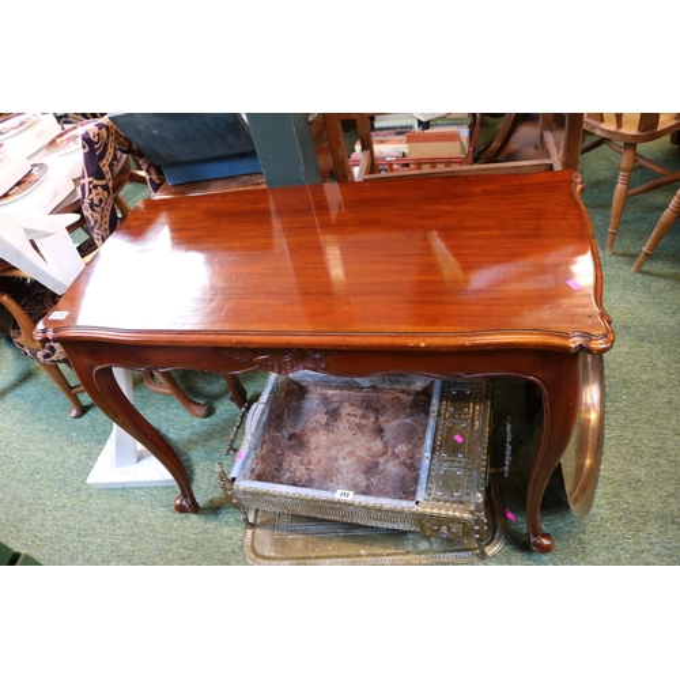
object length the ornate brass tray at (x=370, y=453):
0.6 m
bigger one among the mahogany table at (x=358, y=298) and the cardboard box at (x=434, y=144):
The mahogany table
the mahogany table at (x=358, y=298) depth (from camera):
1.3 m
